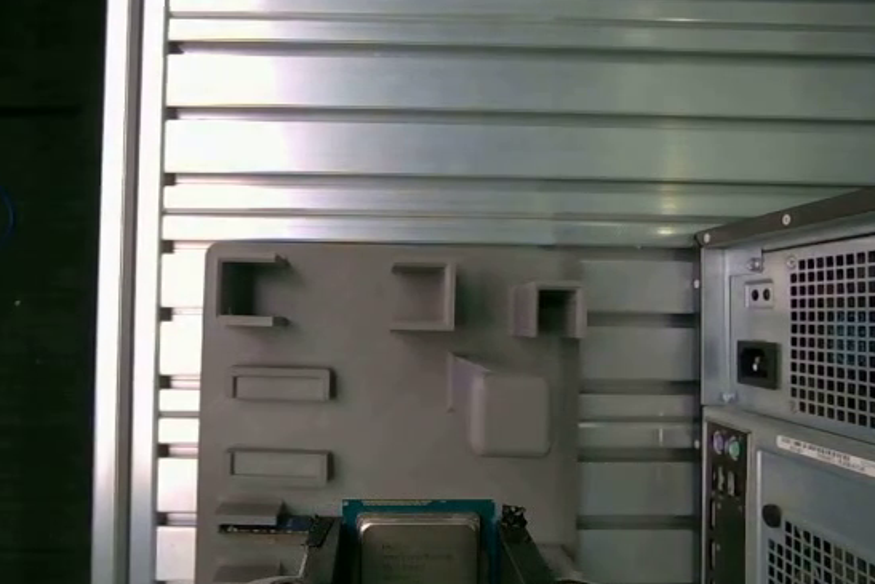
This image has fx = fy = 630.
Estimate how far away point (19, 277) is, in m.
1.207
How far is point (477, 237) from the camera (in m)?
0.375
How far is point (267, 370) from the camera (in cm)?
35.5
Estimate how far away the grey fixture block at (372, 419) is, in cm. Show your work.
True span ≈ 21.8 cm
Edges: (200, 414), (577, 425)
Apparent span = √((577 - 200)² + (425 - 414)²) = 377 px
Depth = focal length · true span / apparent span = 630 · 21.8 / 377 = 36.4 cm
